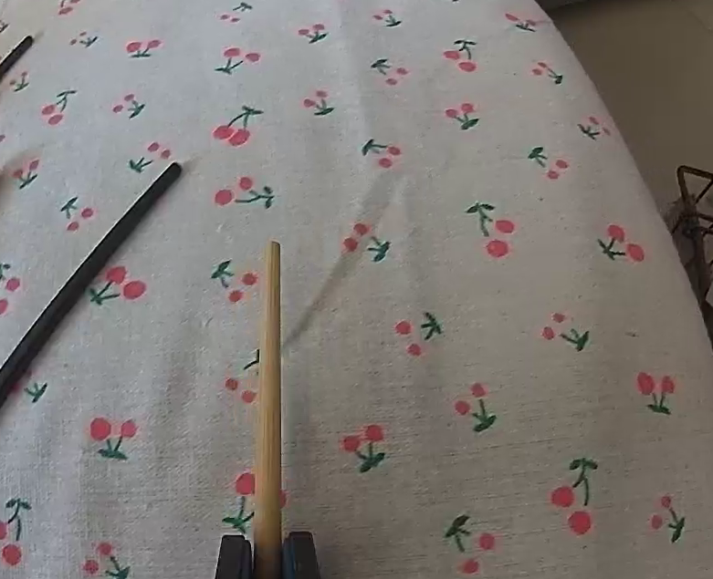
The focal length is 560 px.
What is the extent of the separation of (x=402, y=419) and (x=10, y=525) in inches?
4.35

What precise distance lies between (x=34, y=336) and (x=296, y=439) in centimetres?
8.2

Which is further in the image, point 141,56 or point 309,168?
point 141,56

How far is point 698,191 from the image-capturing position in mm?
306

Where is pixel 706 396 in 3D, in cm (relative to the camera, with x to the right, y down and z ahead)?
(10.5, 2.5, 14.2)

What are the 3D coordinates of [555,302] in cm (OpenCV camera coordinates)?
(5.6, 0.2, 15.1)

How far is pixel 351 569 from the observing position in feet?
0.396

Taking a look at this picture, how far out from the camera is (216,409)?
138 mm

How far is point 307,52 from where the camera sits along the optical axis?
19.5cm

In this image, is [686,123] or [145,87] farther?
[686,123]

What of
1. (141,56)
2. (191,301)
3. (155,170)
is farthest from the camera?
(141,56)

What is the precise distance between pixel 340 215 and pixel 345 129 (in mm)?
34

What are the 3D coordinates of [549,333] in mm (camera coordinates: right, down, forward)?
(52, 10, 147)

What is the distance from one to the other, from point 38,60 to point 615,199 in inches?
8.91

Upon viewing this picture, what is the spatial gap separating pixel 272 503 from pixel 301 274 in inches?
2.48

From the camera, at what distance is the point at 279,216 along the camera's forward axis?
0.163m

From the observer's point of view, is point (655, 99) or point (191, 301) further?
point (655, 99)

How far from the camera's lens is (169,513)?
0.413 ft

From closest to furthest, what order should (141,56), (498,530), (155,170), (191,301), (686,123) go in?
(498,530) < (191,301) < (155,170) < (141,56) < (686,123)

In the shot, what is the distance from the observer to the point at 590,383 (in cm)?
14.1

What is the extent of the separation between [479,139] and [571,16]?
640 millimetres

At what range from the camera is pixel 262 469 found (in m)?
0.126

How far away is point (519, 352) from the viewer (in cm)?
14.5
